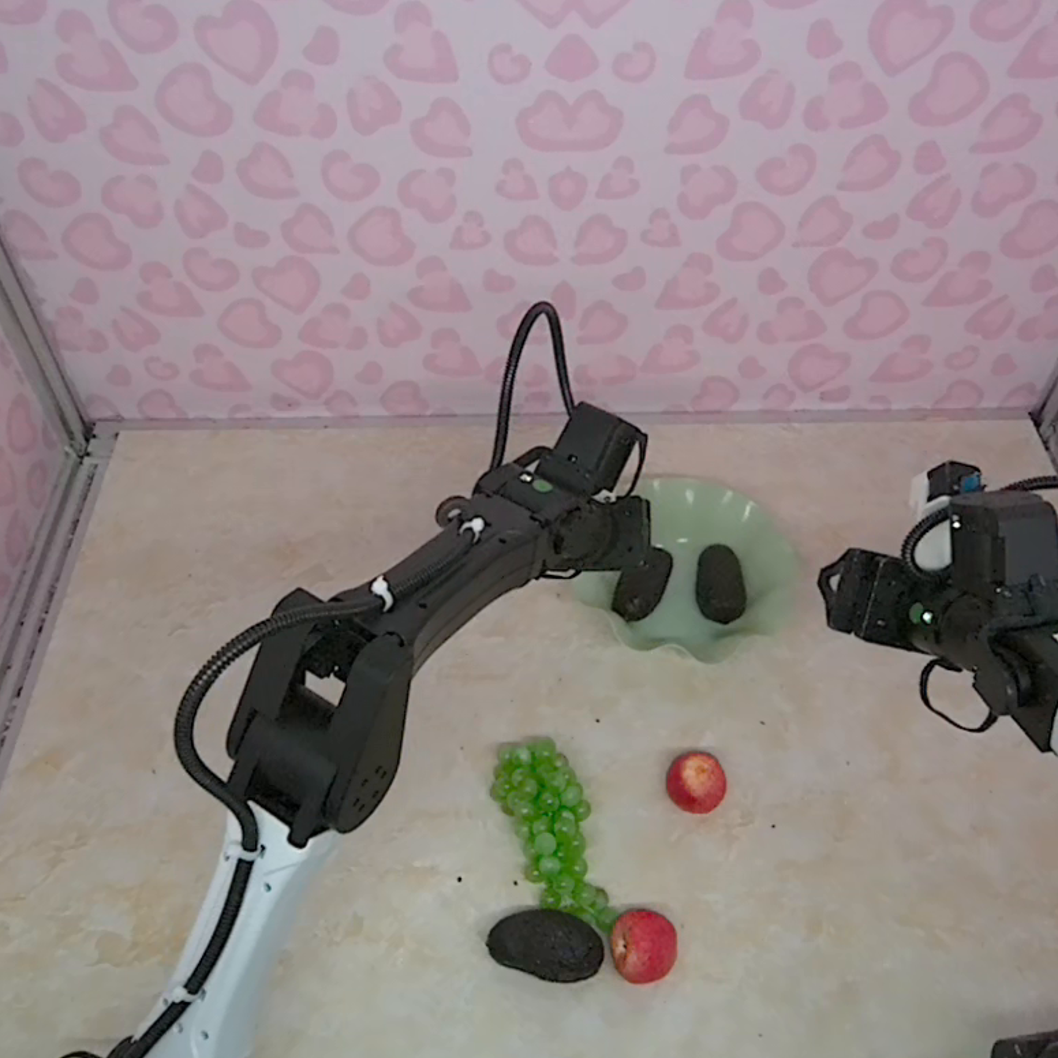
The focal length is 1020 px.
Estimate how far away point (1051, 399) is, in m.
1.228
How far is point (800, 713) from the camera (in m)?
0.983
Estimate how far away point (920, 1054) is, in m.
0.796
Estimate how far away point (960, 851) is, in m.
0.896
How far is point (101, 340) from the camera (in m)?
1.176
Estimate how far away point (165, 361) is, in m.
1.203
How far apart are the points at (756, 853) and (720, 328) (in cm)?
58.2
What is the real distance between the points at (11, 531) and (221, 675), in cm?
74.5
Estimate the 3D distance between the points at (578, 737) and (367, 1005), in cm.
29.5
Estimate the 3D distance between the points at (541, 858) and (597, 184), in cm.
64.8
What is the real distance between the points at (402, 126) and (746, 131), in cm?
33.4
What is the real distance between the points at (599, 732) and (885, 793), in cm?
26.5
